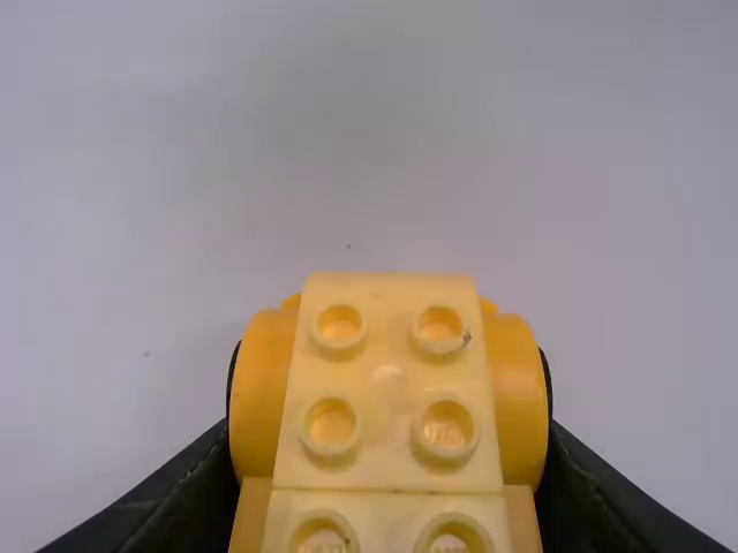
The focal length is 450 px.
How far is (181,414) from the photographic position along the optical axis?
110mm

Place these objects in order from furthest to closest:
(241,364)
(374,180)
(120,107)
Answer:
(120,107) → (374,180) → (241,364)

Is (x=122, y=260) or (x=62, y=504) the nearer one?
(x=62, y=504)

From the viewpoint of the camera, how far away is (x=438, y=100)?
0.186 metres

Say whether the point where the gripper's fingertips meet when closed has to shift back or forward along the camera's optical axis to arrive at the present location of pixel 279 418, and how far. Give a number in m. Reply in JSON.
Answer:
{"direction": "back", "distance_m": 0.020}

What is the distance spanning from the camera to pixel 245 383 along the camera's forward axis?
0.078 m

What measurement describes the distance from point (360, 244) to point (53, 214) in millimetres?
106

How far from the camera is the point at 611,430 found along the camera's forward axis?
10.5 centimetres

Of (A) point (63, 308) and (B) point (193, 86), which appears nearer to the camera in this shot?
(A) point (63, 308)

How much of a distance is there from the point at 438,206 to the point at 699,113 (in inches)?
4.67

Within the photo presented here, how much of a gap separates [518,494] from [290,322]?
0.048 meters

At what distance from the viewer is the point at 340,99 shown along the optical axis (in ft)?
0.616

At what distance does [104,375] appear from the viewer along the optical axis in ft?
0.383

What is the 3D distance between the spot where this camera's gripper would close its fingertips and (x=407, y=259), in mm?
59

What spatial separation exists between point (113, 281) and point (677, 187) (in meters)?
0.186

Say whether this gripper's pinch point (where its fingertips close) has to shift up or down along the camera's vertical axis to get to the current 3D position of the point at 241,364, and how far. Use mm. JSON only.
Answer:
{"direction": "up", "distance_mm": 20}

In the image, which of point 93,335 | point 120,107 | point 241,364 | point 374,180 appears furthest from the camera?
point 120,107

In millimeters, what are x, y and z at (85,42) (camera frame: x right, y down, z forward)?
(-147, -120, 224)

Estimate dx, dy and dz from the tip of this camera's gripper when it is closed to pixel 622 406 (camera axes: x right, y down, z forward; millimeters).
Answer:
(59, -4, 14)

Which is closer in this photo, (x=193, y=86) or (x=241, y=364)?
(x=241, y=364)

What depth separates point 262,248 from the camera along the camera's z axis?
0.461 ft

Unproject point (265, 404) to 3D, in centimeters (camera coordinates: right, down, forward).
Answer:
(-1.9, 2.1, 7.6)

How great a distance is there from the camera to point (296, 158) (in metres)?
0.166

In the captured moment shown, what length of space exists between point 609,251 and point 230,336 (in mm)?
114

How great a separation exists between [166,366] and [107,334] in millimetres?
22

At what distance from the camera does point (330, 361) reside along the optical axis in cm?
7.2

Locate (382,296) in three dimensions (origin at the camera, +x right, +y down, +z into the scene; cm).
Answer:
(0.1, 0.3, 8.0)
